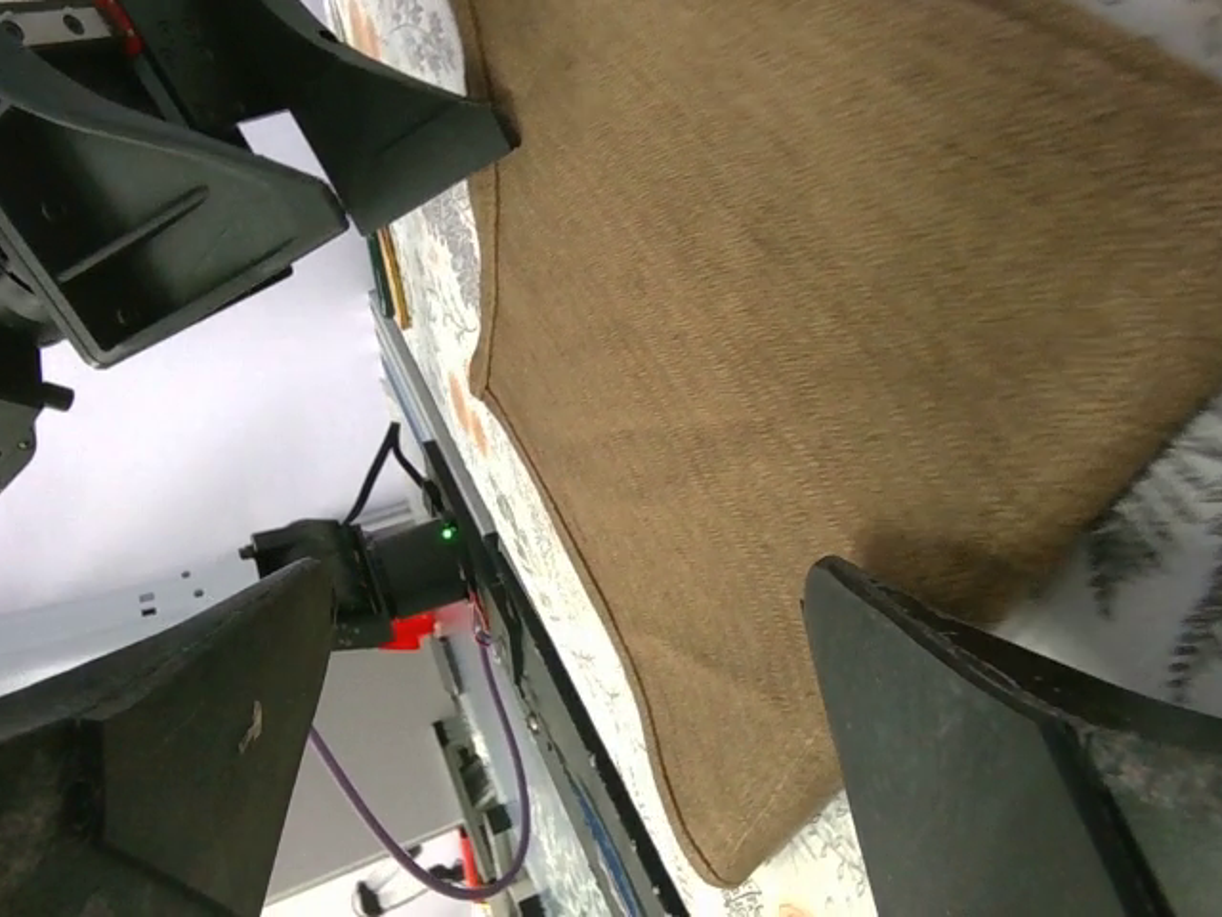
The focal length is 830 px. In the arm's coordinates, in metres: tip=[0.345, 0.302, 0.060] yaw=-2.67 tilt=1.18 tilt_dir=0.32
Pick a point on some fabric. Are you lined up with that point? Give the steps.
Fabric: pixel (905, 239)
Spot straight below the gripper: (808, 491)
Offset right in the image ≈ 0.004 m
Offset up in the image ≈ 0.055 m
Image right, in the arm's axes = (cos(yaw), sin(yaw)) = (cos(-2.67), sin(-2.67)) = (-0.891, -0.454)
Image up, in the arm's axes = (-sin(yaw), cos(yaw)) = (0.454, -0.891)
Move = offset right × image right + offset up × image up = 0.004 × (-0.891, -0.454) + 0.055 × (0.454, -0.891) = (0.021, -0.051) m
New position = tip + move = (0.345, 0.302) + (0.021, -0.051) = (0.366, 0.251) m
Length of the move = √(0.021² + (-0.051)²) = 0.055 m
Lined up (within 0.02 m)? 0.055 ≥ 0.02, so no
